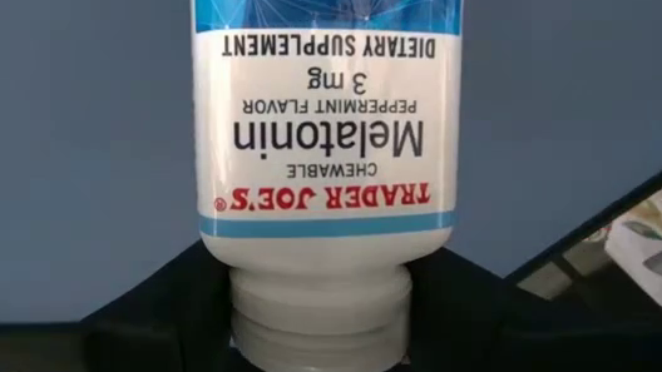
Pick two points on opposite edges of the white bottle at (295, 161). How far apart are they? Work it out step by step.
Real size ≈ 5.0 cm
Edge pixels: (197, 161), (455, 161)
Apparent size = 455 - 197 = 258 px
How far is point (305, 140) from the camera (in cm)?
7.2
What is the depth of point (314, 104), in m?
0.071
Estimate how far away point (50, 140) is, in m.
0.159
